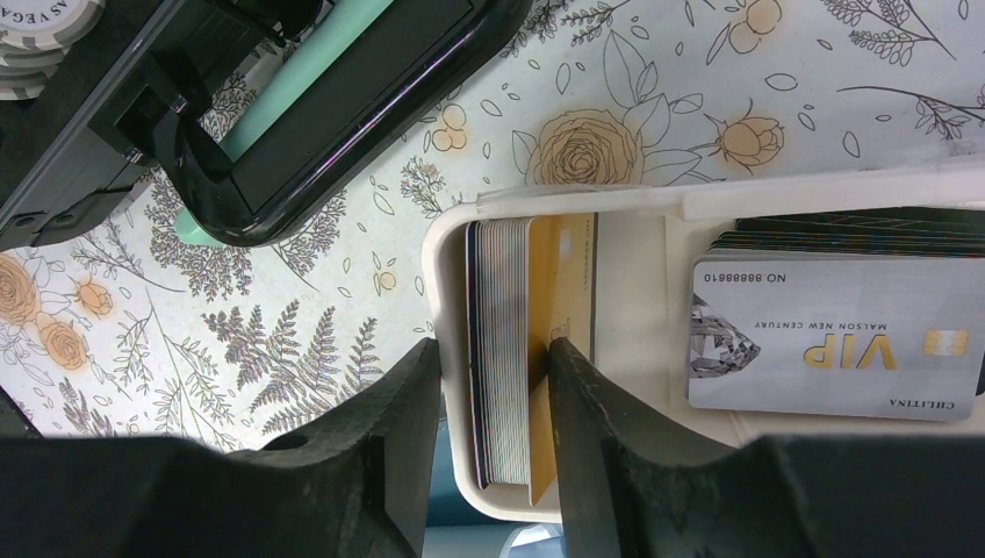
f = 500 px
<question>If someone blew on the silver VIP card at pixel (829, 336) from the side facing the middle of the photo, which way would it drift in the image, left or right?</question>
<answer>right</answer>
<question>If the gripper visits the silver VIP card at pixel (829, 336) and then comes home, is the homeward part of the trip rightward as seen from the wrist camera?</question>
<answer>no</answer>
<question>The white tray at pixel (645, 284) never gets reached by a sideways scan starting at the image centre if the scan goes which way, right or left?</question>
<answer>left</answer>
